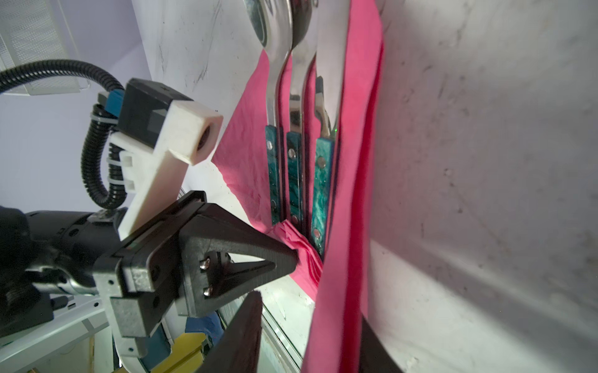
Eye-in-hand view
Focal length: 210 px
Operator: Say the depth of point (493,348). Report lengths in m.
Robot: Around 0.082 meters.
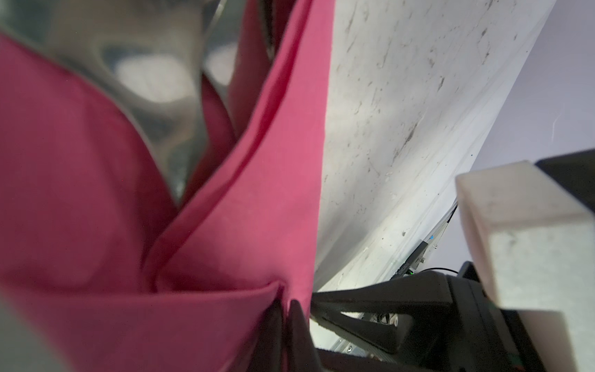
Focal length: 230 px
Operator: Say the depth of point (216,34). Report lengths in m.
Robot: Around 0.047 meters.
